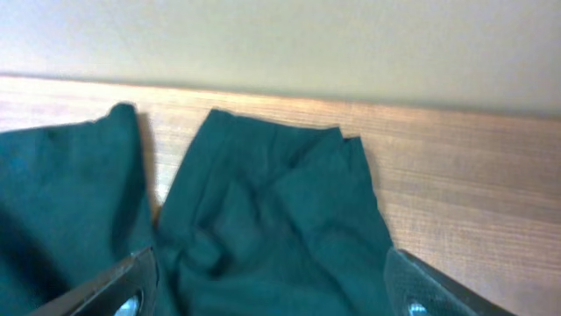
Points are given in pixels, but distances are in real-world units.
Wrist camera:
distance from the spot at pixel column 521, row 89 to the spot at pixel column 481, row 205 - 13.6 centimeters.
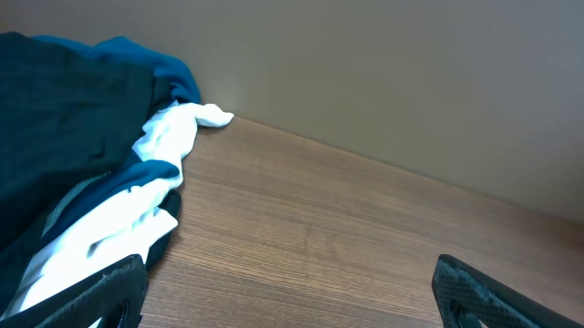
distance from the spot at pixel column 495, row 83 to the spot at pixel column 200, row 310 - 61.8 centimeters.
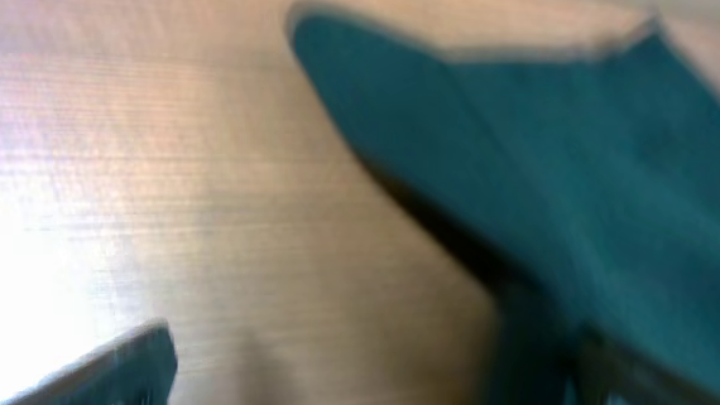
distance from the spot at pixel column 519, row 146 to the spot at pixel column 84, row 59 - 19.7 centimeters.
